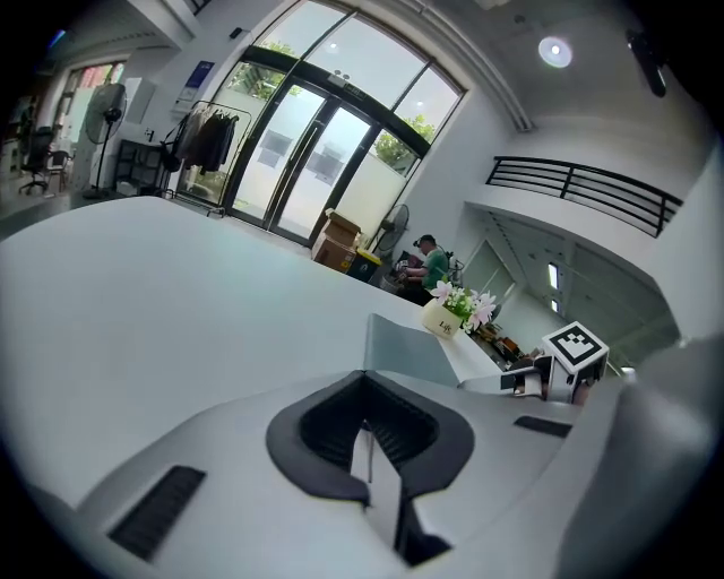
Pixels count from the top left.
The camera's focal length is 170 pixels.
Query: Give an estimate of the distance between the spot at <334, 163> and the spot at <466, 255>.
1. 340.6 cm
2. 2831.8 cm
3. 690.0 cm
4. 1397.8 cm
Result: 1. 340.6 cm
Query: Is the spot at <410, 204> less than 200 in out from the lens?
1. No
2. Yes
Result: 2. Yes
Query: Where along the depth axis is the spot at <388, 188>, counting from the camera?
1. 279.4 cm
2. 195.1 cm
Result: 1. 279.4 cm
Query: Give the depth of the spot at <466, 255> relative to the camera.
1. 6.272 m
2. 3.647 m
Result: 2. 3.647 m
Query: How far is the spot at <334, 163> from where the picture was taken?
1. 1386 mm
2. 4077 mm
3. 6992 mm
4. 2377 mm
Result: 4. 2377 mm
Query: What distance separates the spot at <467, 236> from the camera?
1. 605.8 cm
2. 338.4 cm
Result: 2. 338.4 cm
